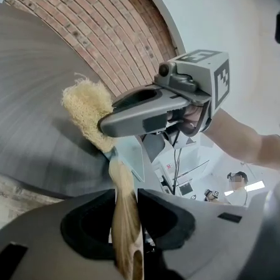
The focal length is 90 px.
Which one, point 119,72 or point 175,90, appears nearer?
point 175,90

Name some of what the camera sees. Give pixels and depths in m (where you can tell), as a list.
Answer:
- scrubber (86, 109): 0.084 m
- pan (132, 158)

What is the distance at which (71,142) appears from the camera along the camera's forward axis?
0.407ft

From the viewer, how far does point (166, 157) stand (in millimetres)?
1390

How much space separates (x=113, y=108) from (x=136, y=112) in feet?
0.098

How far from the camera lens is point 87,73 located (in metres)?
0.383

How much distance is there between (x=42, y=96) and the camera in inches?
3.84

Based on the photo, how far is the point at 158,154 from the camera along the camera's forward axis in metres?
1.326

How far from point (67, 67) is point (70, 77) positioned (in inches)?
2.65

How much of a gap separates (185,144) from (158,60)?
32.57 inches

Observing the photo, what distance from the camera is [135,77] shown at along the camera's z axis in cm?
70.9

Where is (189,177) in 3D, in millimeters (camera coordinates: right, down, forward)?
(1314, 972, 2280)

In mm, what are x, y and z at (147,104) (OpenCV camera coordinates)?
(8, -37, 98)

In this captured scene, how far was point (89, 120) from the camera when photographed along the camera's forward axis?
0.090 metres

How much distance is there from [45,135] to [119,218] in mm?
133

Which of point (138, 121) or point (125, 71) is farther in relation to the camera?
point (125, 71)

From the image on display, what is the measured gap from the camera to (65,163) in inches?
3.81
